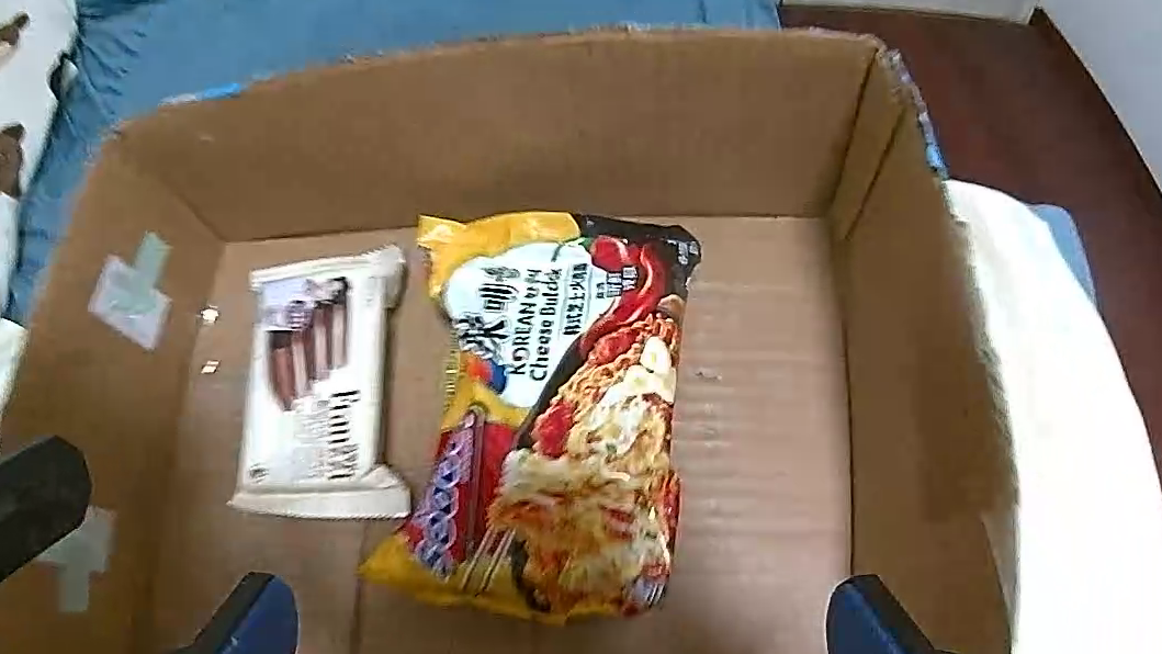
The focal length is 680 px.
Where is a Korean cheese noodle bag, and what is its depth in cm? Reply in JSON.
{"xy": [549, 508], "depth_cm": 23.4}
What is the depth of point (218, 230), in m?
0.326
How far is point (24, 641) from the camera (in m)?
0.208
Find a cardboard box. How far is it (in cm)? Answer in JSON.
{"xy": [841, 439], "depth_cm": 24.4}
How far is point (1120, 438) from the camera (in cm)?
23.3
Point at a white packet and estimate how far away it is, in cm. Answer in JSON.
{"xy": [311, 439], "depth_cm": 26.3}
